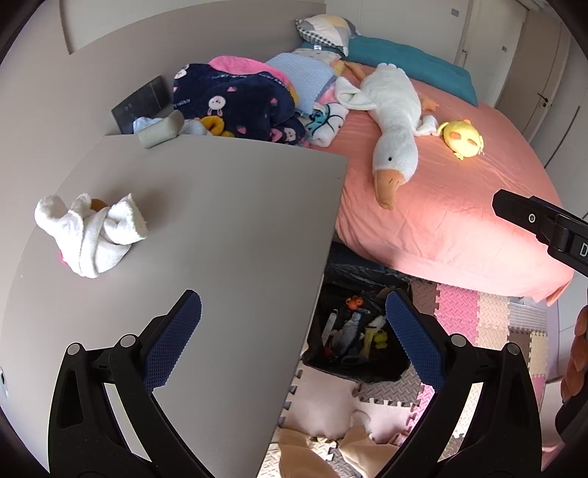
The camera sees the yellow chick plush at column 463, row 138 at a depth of 66.8 cm.
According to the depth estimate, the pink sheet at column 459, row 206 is 60.0 cm from the camera.
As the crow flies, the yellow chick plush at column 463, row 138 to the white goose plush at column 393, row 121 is 34.8 cm.
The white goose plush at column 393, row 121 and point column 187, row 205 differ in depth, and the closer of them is point column 187, row 205.
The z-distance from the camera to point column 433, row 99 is 100.2 cm.
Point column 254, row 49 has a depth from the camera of 76.3 cm.
